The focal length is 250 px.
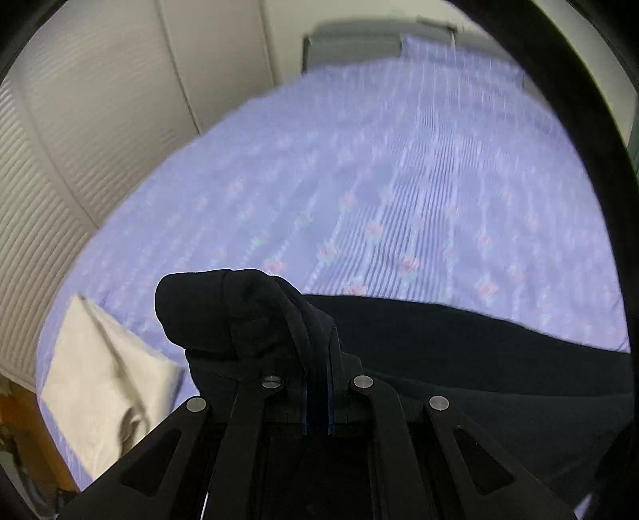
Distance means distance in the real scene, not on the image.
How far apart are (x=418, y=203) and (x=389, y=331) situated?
202 millimetres

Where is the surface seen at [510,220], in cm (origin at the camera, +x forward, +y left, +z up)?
(28.2, -30.0, 7.9)

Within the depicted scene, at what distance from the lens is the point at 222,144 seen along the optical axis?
0.52 meters

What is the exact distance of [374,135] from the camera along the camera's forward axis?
1.483 feet

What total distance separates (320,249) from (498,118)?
2.907ft

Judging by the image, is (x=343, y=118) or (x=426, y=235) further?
(x=343, y=118)

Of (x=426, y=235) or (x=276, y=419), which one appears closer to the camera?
(x=276, y=419)

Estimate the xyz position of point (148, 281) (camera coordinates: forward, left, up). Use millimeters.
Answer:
(297, 243, -14)

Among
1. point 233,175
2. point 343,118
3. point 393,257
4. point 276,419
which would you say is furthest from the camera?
point 343,118

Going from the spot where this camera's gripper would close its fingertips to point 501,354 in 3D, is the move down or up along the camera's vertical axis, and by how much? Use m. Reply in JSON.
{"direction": "down", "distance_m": 0.048}

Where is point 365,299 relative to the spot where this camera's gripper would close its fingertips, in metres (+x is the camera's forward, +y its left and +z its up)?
(0.105, -0.049, 0.007)

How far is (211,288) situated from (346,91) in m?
0.90

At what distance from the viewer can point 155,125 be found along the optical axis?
80.8 cm

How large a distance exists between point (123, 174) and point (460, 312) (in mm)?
1230

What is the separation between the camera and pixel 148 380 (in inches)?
7.72

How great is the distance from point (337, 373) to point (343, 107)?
72.0 centimetres

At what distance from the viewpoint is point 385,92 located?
67.8 centimetres

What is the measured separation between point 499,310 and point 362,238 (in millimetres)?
186

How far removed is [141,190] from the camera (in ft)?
1.54

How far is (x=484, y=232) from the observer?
0.904 ft

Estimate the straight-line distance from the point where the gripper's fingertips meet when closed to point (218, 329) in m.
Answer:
0.05

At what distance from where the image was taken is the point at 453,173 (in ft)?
1.16

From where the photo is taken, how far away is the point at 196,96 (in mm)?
933

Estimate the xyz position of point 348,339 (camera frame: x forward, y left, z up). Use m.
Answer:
(0.210, -0.029, -0.060)

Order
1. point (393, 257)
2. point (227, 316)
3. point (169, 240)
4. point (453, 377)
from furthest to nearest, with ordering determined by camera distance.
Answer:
point (169, 240)
point (393, 257)
point (453, 377)
point (227, 316)

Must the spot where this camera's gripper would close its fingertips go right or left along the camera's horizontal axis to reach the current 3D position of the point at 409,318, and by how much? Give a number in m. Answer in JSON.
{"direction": "right", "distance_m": 0.089}

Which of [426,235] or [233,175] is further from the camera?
[233,175]
